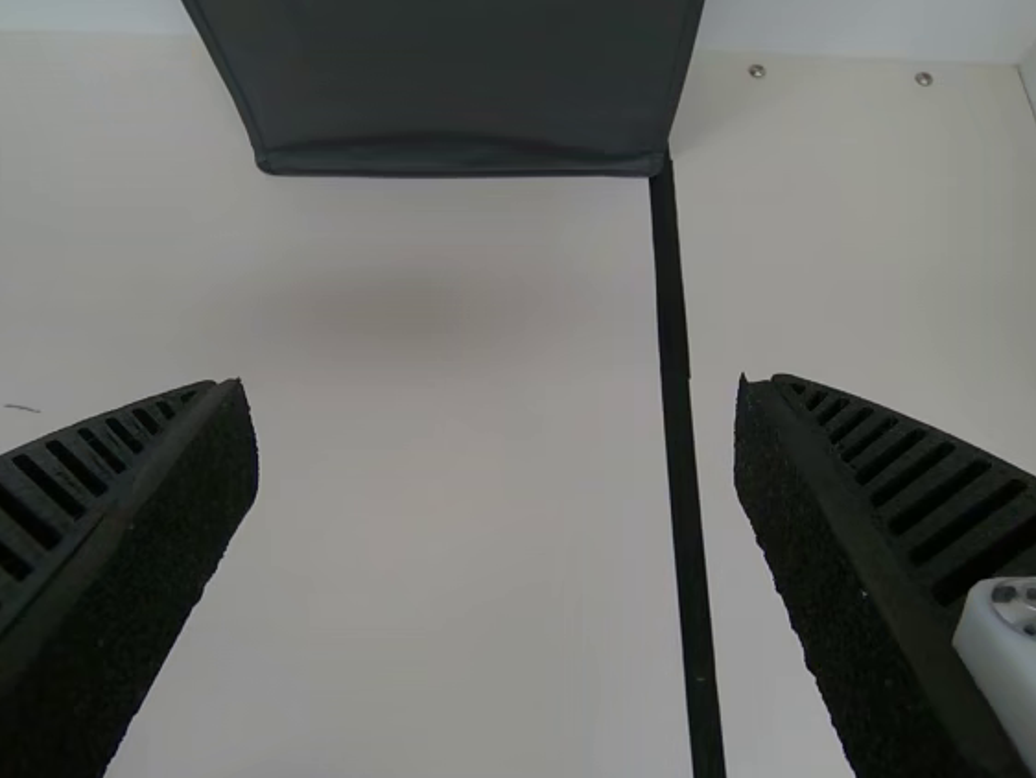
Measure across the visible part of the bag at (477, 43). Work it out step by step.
True size ≈ 28.9 cm
Edges: (207, 43), (692, 43)
Size in pixels = 692 − 207 = 485 px
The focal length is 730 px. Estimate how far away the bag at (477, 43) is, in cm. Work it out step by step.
Distance from the camera = focal length × true size / size in pixels = 730 × 28.9 / 485 = 43.5 cm
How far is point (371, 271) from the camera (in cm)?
49.4
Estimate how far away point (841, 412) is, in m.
0.100
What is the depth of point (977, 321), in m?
0.500
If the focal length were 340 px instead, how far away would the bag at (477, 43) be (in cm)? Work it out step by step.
Distance from the camera = focal length × true size / size in pixels = 340 × 28.9 / 485 = 20.3 cm
